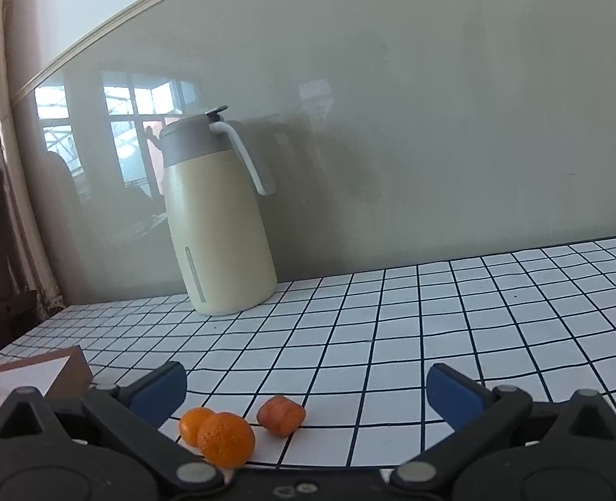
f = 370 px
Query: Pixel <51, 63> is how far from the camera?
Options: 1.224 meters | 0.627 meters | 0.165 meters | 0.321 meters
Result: 0.627 meters
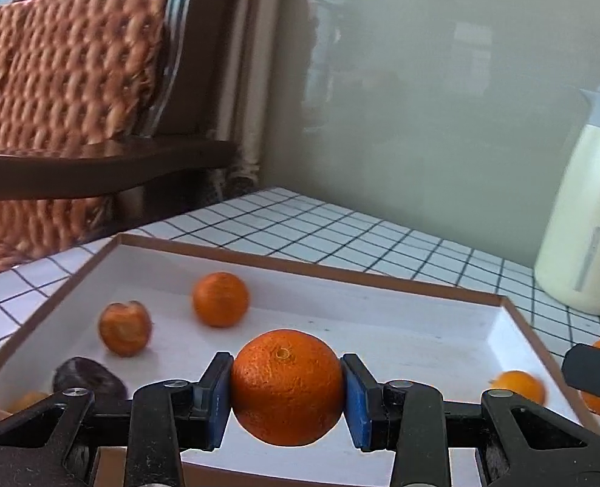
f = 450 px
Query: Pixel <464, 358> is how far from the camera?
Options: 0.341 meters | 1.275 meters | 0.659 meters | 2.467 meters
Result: 0.341 meters
